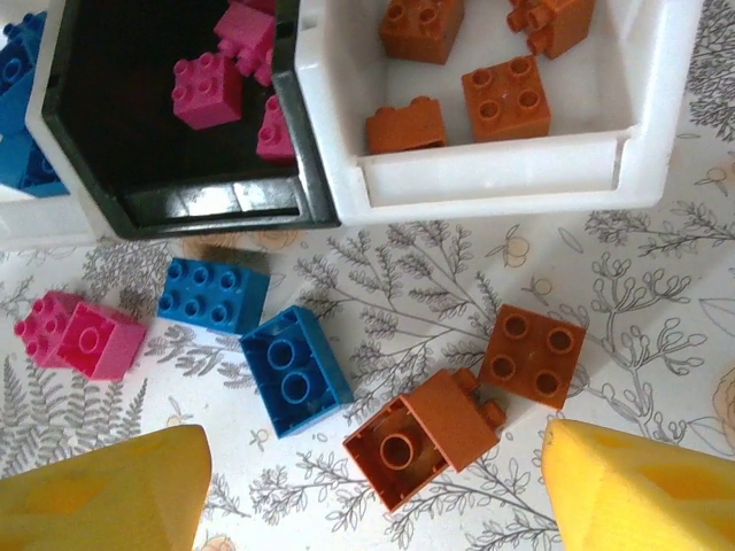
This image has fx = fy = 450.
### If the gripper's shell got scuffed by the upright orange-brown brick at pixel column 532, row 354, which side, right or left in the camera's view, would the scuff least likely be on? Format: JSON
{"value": "left"}

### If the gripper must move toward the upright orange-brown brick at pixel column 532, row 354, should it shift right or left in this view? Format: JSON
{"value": "right"}

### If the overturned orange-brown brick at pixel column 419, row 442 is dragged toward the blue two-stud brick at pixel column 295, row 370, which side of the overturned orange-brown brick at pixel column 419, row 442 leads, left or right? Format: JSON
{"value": "left"}

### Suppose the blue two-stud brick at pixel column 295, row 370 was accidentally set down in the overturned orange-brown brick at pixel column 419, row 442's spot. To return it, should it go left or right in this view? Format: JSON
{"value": "left"}

